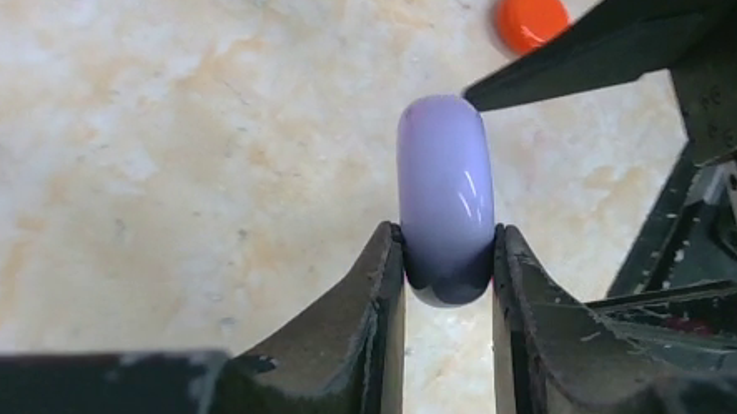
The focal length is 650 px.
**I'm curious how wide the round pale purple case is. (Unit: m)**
0.019 m

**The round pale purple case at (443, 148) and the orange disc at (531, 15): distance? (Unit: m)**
0.286 m

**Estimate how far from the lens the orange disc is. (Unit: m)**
0.403 m

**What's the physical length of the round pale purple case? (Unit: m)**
0.045 m

